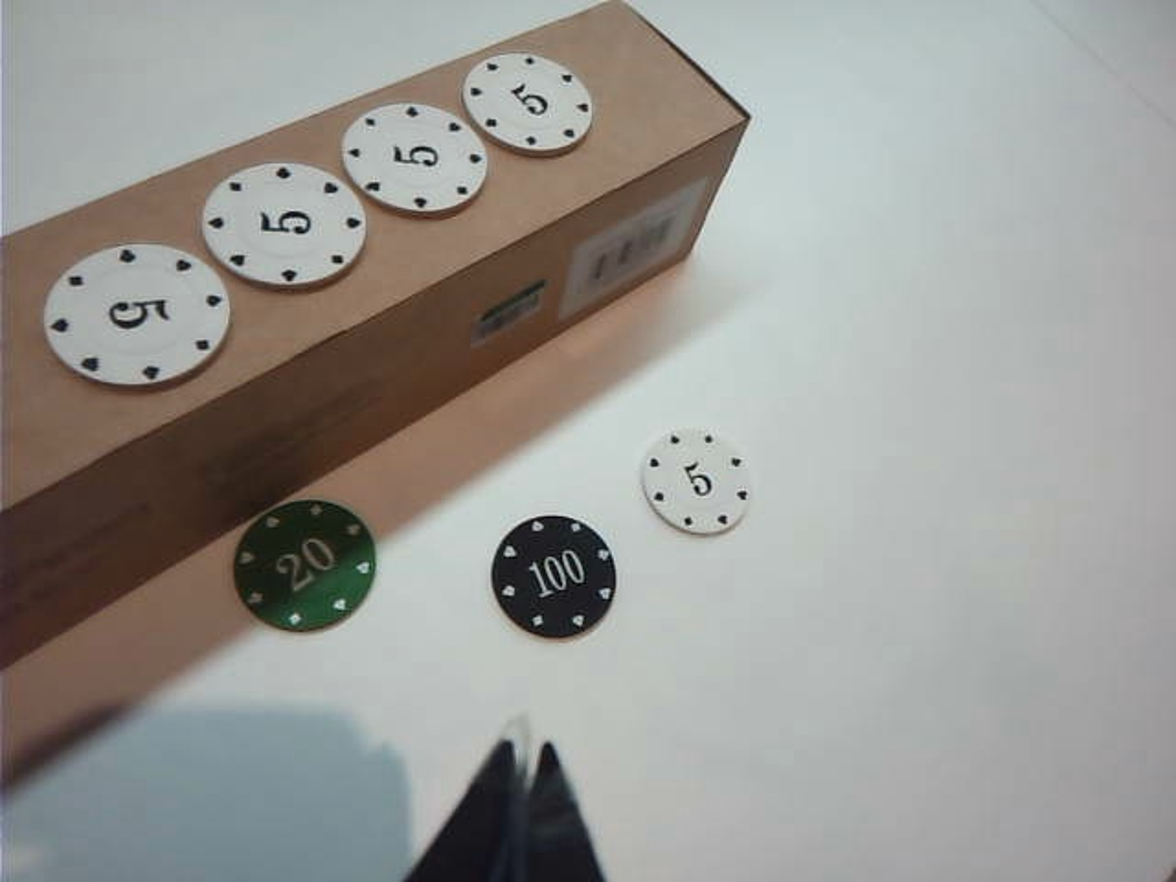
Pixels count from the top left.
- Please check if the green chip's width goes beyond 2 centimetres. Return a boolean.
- True
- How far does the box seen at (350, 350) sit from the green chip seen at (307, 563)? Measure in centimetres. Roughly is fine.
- 7 centimetres.
